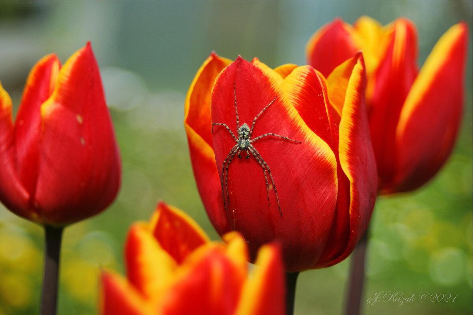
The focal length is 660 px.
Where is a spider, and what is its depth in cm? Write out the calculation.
Position in the image: (250, 149)
Edge pixels: (233, 82), (269, 206)
Apparent size = √((269 − 233)² + (206 − 82)²) = 129 px
Actual size ≈ 3.1 cm
Distance from the camera = focal length × actual size / apparent size = 660 × 3.1 / 129 = 15.9 cm
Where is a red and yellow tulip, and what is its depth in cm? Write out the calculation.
Position in the image: (296, 164)
Edge pixels: (213, 53), (347, 255)
Apparent size = √((347 − 213)² + (255 − 53)²) = 242 px
Actual size ≈ 5.8 cm
Distance from the camera = focal length × actual size / apparent size = 660 × 5.8 / 242 = 15.8 cm
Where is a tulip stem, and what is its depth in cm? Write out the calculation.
Position in the image: (50, 270)
Edge pixels: (47, 314), (53, 226)
Apparent size = √((53 − 47)² + (314 − 226)²) = 88 px
Actual size ≈ 2.4 cm
Distance from the camera = focal length × actual size / apparent size = 660 × 2.4 / 88 = 18.0 cm
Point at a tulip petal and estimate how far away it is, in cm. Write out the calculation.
Position in the image: (282, 163)
Edge pixels: (237, 59), (309, 265)
Apparent size = √((309 − 237)² + (265 − 59)²) = 218 px
Actual size ≈ 5.2 cm
Distance from the camera = focal length × actual size / apparent size = 660 × 5.2 / 218 = 15.7 cm
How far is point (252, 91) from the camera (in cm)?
15.3
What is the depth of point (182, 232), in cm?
14.7
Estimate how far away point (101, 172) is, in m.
0.18
